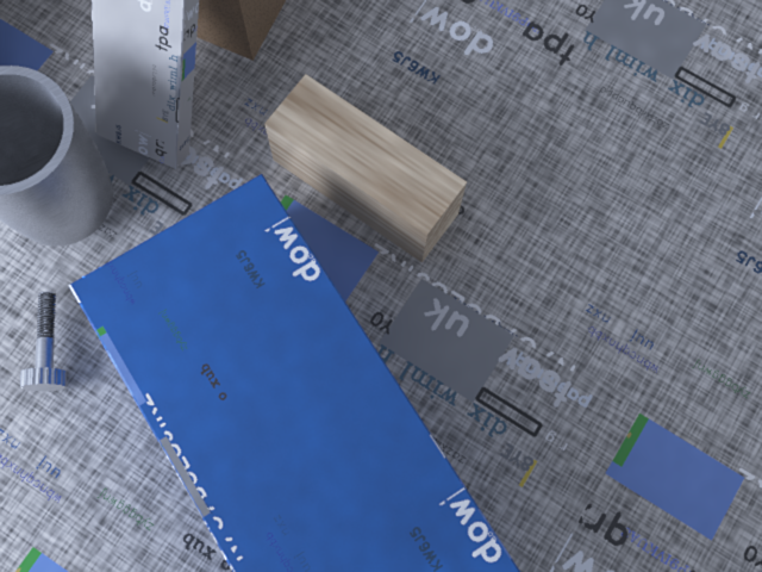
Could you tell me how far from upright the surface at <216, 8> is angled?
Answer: about 0°
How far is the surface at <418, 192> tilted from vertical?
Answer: about 90°
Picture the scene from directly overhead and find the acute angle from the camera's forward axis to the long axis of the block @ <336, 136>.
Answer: about 57°
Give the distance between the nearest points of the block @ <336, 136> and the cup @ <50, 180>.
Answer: about 7.4 cm
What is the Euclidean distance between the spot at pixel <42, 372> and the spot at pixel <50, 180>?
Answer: about 8.7 cm
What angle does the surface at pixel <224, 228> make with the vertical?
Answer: about 90°
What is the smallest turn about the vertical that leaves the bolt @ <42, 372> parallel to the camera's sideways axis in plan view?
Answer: about 87°
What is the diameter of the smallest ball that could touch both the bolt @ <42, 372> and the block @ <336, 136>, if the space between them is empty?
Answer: about 11.8 cm
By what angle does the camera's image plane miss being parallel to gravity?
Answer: about 74°
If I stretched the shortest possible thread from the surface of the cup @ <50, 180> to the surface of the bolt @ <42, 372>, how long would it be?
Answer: about 2.4 cm
